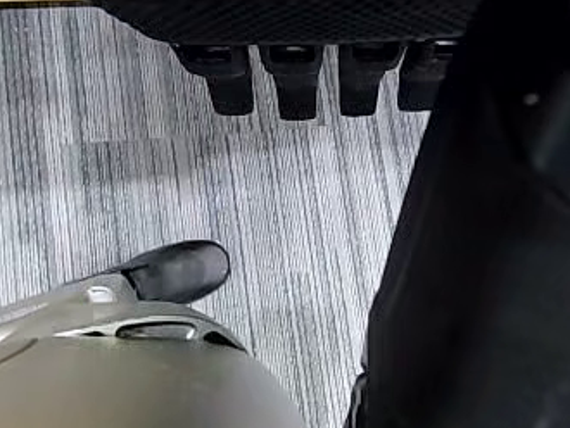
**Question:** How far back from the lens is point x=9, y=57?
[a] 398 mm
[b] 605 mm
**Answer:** b

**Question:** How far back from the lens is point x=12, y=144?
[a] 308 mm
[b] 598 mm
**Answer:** b

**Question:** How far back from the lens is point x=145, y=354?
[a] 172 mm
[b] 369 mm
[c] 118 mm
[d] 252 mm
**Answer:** c

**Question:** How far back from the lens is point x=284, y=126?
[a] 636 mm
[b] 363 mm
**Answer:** a

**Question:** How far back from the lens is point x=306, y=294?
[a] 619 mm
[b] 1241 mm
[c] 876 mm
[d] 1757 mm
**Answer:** a

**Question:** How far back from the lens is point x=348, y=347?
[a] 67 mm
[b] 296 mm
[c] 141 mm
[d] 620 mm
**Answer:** d

